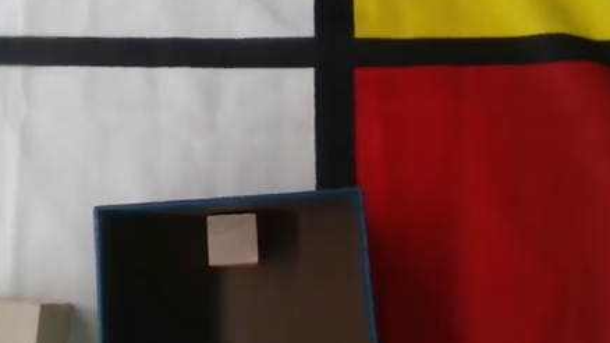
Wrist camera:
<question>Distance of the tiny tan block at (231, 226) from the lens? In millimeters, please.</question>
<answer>373 millimeters.</answer>
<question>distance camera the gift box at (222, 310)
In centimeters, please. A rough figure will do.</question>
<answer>39 centimeters.</answer>
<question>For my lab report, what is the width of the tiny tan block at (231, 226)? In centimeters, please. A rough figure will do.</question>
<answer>3 centimeters.</answer>
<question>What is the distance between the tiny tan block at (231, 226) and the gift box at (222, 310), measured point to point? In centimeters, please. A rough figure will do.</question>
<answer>6 centimeters.</answer>
